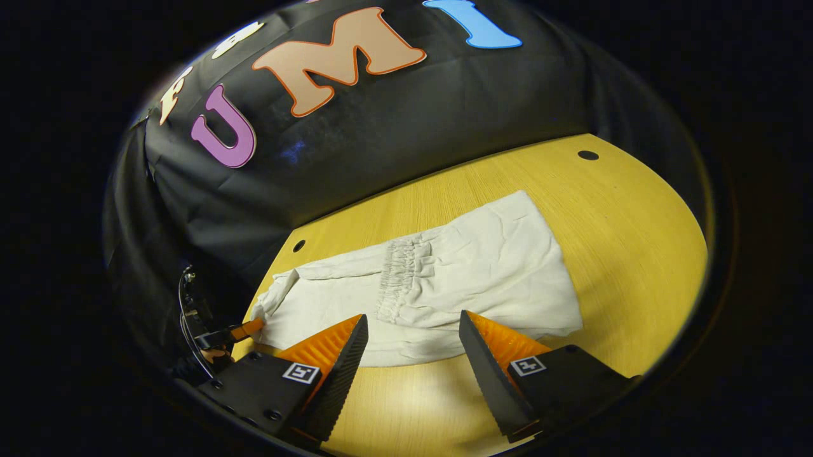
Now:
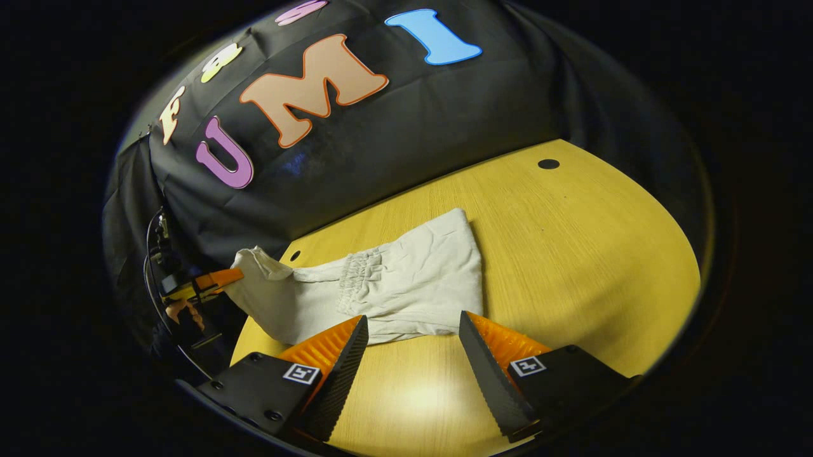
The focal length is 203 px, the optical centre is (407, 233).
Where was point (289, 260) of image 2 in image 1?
[292, 251]
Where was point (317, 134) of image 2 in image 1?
[338, 103]
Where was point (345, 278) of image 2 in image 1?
[389, 274]
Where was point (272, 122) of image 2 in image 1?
[287, 89]
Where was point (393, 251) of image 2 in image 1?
[446, 238]
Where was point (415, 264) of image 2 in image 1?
[487, 254]
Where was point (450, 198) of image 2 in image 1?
[494, 182]
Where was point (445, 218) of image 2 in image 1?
[512, 199]
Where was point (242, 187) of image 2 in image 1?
[240, 166]
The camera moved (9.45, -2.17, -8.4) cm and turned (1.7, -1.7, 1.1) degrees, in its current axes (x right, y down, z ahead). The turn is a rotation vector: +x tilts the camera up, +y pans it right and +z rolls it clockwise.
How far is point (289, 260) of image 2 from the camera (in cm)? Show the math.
Same point in image 1: (292, 251)
Lens distortion: too large to triangulate
Estimated depth ~ 69.9 cm
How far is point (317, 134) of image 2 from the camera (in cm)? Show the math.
Same point in image 1: (338, 103)
Lens distortion: too large to triangulate
Estimated depth ~ 46.6 cm
